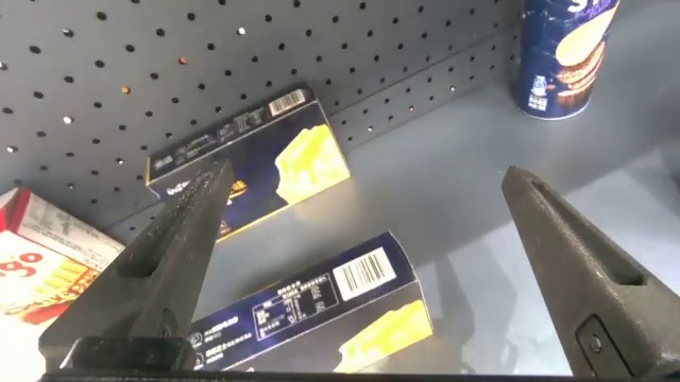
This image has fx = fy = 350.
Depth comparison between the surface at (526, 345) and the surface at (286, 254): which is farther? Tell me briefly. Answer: the surface at (286, 254)
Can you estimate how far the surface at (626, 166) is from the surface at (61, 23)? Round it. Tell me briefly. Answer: The distance is about 43 centimetres.
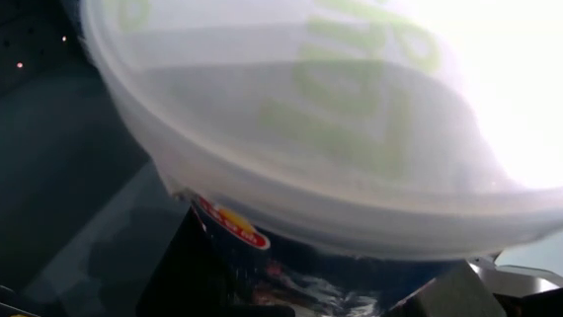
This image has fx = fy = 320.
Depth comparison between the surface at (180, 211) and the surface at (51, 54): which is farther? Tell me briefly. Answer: the surface at (51, 54)
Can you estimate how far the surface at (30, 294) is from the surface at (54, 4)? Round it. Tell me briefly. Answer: The distance is about 26 centimetres.
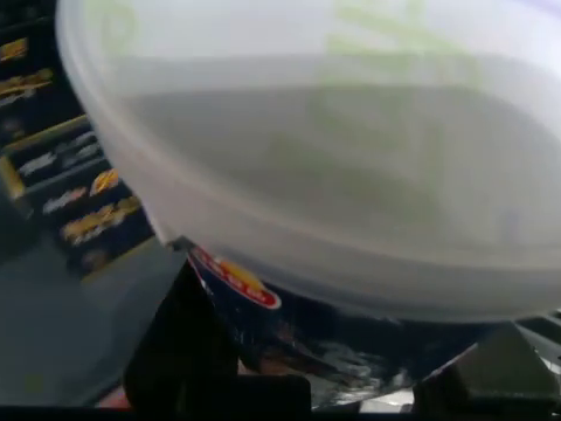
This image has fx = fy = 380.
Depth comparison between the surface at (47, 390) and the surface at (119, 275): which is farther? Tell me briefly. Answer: the surface at (119, 275)
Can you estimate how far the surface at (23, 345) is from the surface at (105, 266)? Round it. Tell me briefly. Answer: The distance is about 7 centimetres.
